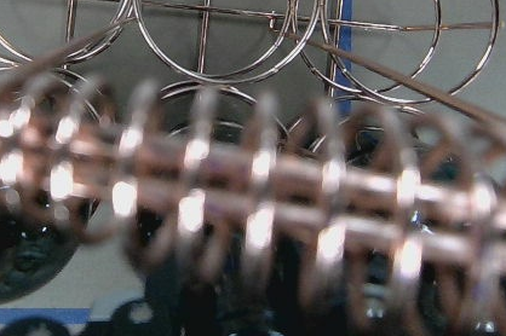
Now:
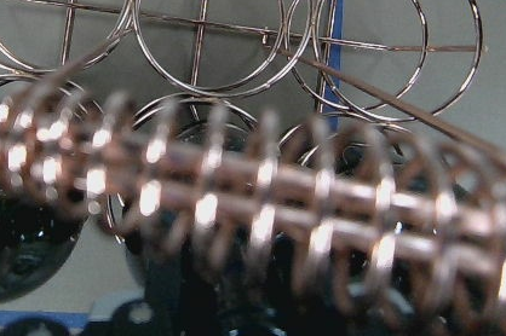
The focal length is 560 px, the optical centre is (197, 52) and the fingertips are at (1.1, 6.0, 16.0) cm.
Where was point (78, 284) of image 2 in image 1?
[91, 279]
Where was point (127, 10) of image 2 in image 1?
out of view
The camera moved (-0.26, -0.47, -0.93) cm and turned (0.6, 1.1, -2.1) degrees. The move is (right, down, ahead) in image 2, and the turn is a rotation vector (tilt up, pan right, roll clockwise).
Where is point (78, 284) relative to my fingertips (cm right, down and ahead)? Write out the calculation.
Match in image 1: (91, 279)
Lens distortion: small
Corrected for the turn = (91, 279) rotated by (-0.6, -1.1, 2.1) degrees = (71, 283)
Disparity in x = 71 - 78 = -7 px, too small to triangulate
Estimated depth ≈ 36.8 cm
Right of the camera = (x - centre x) * depth / focal length = (78 - 197) * 36.8 / 560 = -7.8 cm
Down from the camera = (y - centre y) * depth / focal length = (284 - 52) * 36.8 / 560 = 15.2 cm
Offset = (right, down, depth) - fingertips = (-7.8, 15.2, 36.8) - (1.1, 6.0, 16.0) = (-8.9, 9.2, 20.8) cm
Would the fingertips close on that exact spot? no
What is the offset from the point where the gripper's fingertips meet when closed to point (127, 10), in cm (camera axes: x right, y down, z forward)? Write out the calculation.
Match in image 1: out of view, so can't triangulate
Estimated depth ≈ 35.2 cm
Right of the camera = (x - centre x) * depth / focal length = (127 - 197) * 35.2 / 560 = -4.4 cm
Down from the camera = (y - centre y) * depth / focal length = (10 - 52) * 35.2 / 560 = -2.6 cm
Offset = (right, down, depth) - fingertips = (-4.4, -2.6, 35.2) - (1.1, 6.0, 16.0) = (-5.5, -8.6, 19.2) cm
Would the fingertips close on that exact spot? no
